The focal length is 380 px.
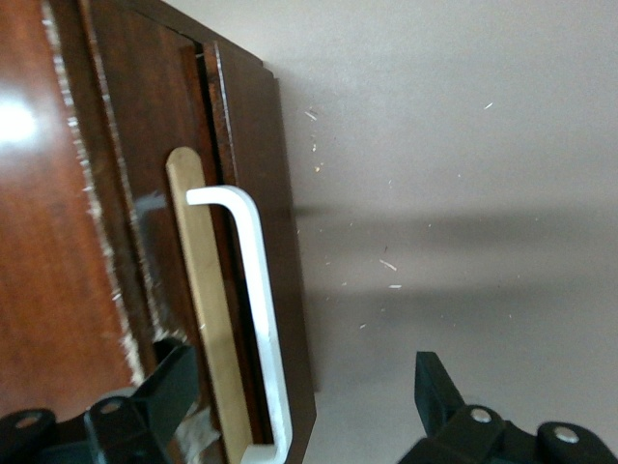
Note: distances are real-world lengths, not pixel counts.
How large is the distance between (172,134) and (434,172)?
21.2cm

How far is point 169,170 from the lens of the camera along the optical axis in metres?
0.168

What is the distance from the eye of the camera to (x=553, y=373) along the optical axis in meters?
0.325

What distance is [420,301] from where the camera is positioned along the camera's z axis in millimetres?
336

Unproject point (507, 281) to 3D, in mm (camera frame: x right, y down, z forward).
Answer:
(165, 38, 315)

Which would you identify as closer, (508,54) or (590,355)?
(508,54)

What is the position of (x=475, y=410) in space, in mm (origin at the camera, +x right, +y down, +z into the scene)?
(46, 49, 105)

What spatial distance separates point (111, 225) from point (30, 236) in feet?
0.118

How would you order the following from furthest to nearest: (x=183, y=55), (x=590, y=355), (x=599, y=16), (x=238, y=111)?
(x=590, y=355), (x=599, y=16), (x=238, y=111), (x=183, y=55)

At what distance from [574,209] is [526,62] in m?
0.118

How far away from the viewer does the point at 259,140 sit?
10.28 inches

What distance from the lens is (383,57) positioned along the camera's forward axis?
0.964ft

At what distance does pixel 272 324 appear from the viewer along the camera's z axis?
7.82 inches

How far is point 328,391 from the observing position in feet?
1.247

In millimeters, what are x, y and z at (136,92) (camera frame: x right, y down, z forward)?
(-71, -58, 151)

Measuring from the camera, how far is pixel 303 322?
350 mm

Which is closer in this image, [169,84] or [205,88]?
[169,84]

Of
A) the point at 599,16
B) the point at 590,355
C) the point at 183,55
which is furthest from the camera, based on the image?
the point at 590,355

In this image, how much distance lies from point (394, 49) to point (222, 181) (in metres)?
0.179

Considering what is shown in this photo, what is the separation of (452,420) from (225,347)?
0.430 feet

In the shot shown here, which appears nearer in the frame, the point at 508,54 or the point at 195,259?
the point at 195,259

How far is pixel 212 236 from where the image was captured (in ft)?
0.644

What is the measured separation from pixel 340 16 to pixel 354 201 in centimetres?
14.7
